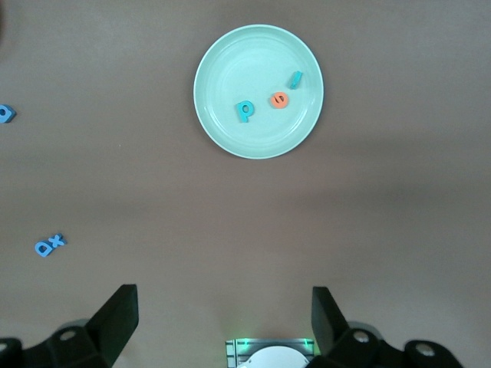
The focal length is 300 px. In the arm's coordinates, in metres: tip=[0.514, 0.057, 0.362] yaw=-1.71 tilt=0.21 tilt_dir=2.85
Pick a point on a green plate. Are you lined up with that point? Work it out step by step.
Green plate: pixel (245, 68)
Spot straight below the gripper: (245, 155)
Error right in the picture ≈ 0.003 m
Error up in the picture ≈ 0.135 m
Picture right, in the arm's axes = (cos(yaw), sin(yaw)) = (cos(-1.71), sin(-1.71)) = (-0.139, -0.990)
Picture up, in the arm's axes = (-sin(yaw), cos(yaw)) = (0.990, -0.139)
Move = error right × picture right + error up × picture up = 0.003 × (-0.139, -0.990) + 0.135 × (0.990, -0.139) = (0.133, -0.022) m
Goal = tip + move = (0.514, 0.057) + (0.133, -0.022) = (0.647, 0.035) m
Distance to move = √(0.133² + (-0.022)²) = 0.135 m
Lined up (within 0.02 m)? 0.135 ≥ 0.02, so no
